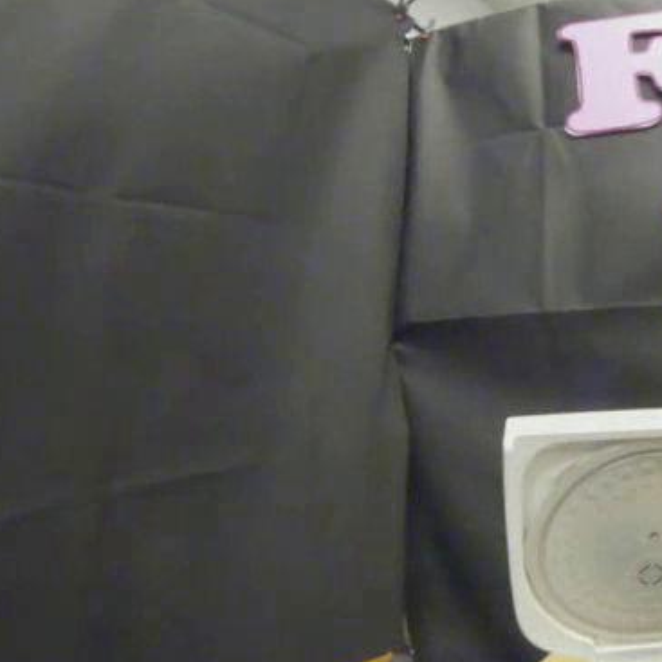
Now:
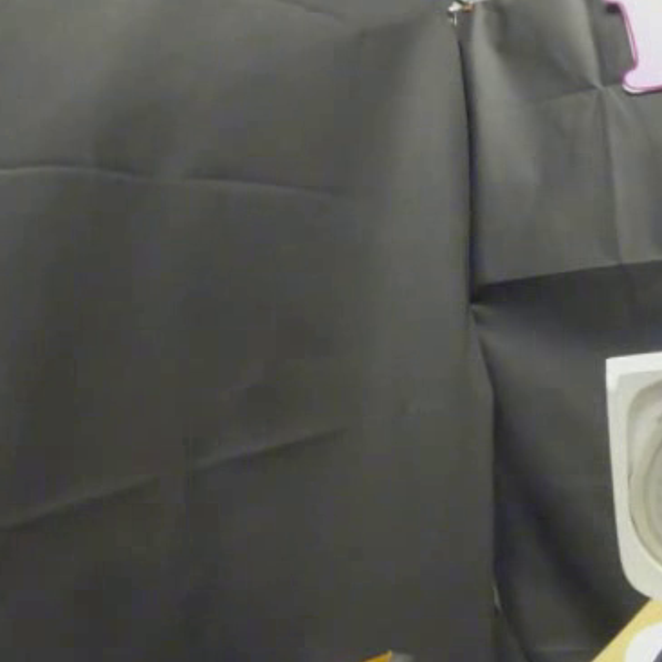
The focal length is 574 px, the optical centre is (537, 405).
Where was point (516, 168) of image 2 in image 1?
[451, 206]
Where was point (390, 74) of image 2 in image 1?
[337, 103]
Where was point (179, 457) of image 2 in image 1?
[93, 481]
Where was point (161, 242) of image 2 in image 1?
[90, 262]
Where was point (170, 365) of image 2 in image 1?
[89, 388]
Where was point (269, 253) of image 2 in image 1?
[195, 280]
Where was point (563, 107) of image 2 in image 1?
[503, 146]
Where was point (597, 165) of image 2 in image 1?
[531, 208]
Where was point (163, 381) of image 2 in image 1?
[81, 404]
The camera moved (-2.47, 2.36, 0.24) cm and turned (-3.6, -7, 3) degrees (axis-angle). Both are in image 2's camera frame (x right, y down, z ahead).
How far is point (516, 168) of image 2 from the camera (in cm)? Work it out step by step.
In image 1: (451, 206)
Lens distortion: too large to triangulate
Depth ~ 103.8 cm
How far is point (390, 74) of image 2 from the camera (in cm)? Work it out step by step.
In image 1: (337, 103)
Lens distortion: too large to triangulate
Depth ~ 90.2 cm
